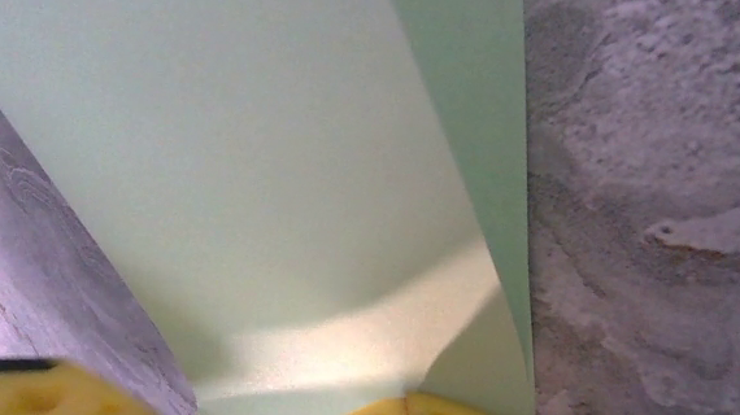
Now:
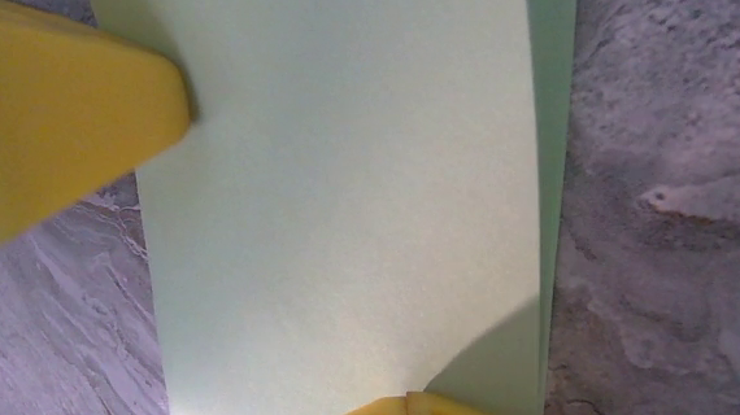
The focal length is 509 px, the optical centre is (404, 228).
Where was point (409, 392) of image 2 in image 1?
moved
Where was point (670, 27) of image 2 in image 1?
[660, 55]
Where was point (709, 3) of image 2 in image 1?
[699, 27]
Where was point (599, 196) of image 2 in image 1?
[602, 231]
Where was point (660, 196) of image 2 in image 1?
[666, 230]
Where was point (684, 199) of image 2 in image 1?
[693, 232]
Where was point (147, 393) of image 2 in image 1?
out of view
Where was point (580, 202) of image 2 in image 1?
[584, 238]
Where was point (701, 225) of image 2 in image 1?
[713, 258]
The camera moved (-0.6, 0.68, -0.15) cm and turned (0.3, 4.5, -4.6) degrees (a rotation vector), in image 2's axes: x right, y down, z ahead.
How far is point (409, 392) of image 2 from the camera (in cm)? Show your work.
Match in image 1: it moved, so can't triangulate
Depth by eye ≈ 9.0 cm
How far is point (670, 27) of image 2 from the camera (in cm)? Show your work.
Match in image 1: (660, 55)
Lens distortion: small
Without the rotation = (660, 55) rotated by (-0.3, -4.5, 4.6) degrees = (624, 83)
Disparity in y = 83 - 27 = 56 px
Pixels from centre = 83 - 228 = -145 px
Depth = (focal length · move down - pixels from centre · move ahead) / disparity = (509 · 0.68 - (-145) · (-0.15)) / 56 = (346.12 - 21.75) / 56 = 324.37 / 56 = 5.8 cm
